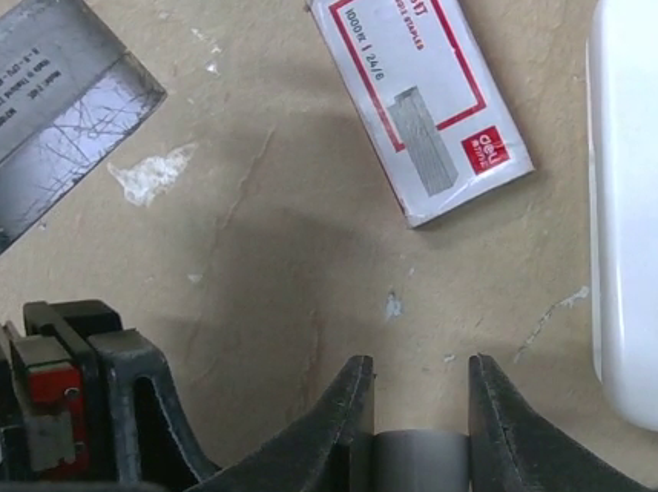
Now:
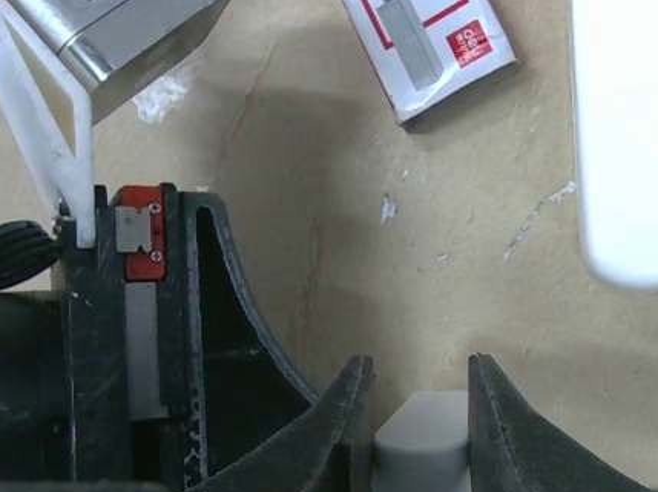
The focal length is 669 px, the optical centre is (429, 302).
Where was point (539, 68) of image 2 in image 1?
[553, 170]
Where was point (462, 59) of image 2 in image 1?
[478, 166]
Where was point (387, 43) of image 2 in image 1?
[398, 144]
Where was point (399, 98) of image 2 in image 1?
[411, 203]
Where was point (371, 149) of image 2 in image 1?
[377, 244]
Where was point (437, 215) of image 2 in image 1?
[445, 315]
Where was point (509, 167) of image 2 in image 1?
[521, 270]
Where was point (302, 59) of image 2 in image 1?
[304, 147]
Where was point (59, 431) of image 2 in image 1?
out of view
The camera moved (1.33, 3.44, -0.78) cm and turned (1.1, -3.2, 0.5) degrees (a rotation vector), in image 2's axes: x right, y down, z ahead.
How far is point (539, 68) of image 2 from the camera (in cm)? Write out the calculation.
In image 1: (553, 170)
Lens distortion: small
Without the rotation = (553, 170) rotated by (-1.1, 3.2, -0.5) degrees = (590, 181)
Parallax in y = 181 − 68 = 113 px
Pixels from centre = 181 − 302 = -121 px
Depth = (focal length × move down − pixels from centre × move ahead) / parallax = (669 × 3.44 − (-121) × (-0.78)) / 113 = (2301.36 − 94.38) / 113 = 2206.98 / 113 = 19.5 cm
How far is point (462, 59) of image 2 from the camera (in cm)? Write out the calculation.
In image 1: (478, 166)
Lens distortion: small
Without the rotation = (478, 166) rotated by (-1.1, 3.2, -0.5) degrees = (514, 178)
Parallax in y = 178 − 59 = 119 px
Pixels from centre = 178 − 302 = -124 px
Depth = (focal length × move down − pixels from centre × move ahead) / parallax = (669 × 3.44 − (-124) × (-0.78)) / 119 = (2301.36 − 96.72) / 119 = 2204.64 / 119 = 18.5 cm
